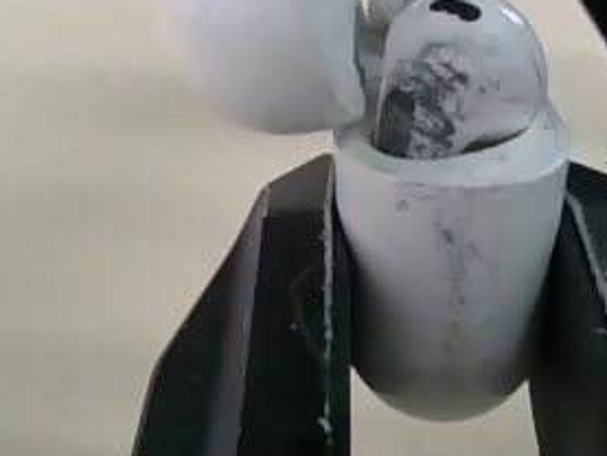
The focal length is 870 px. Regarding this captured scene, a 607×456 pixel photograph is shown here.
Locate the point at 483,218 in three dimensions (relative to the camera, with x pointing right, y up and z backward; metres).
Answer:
(0.014, 0.001, -0.066)

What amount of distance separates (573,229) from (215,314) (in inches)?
1.22

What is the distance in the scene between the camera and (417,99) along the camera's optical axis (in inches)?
2.58

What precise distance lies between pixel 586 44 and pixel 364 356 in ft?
1.18

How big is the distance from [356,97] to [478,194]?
1.2 cm

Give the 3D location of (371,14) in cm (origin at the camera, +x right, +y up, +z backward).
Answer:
(0.6, 2.0, -7.8)

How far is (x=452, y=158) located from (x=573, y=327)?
0.056 feet

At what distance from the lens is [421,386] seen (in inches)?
3.04

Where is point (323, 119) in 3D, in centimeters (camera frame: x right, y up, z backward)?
(0.2, 0.9, -6.8)

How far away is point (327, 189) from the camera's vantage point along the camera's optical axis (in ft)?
0.26

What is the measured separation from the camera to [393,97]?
0.07 meters

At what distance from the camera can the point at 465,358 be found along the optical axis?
0.244ft

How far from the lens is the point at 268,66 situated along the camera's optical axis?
6.4cm

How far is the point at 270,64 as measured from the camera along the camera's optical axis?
6.3cm

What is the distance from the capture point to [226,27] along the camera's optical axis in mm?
62

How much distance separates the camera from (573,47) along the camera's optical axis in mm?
396
